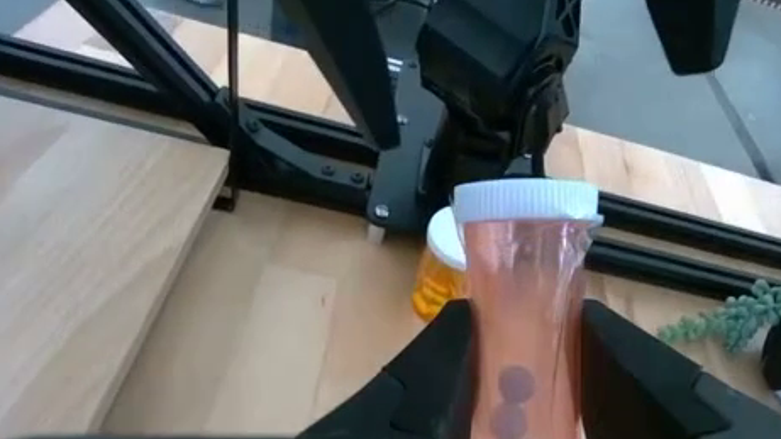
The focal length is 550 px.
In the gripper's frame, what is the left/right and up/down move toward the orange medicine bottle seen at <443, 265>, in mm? It's 27 millimeters left and 66 millimeters down in the gripper's frame.
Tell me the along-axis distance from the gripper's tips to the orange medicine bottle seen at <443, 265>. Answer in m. 0.193 meters or so.
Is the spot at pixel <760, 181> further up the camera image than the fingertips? Yes.
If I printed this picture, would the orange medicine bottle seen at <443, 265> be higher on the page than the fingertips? Yes.
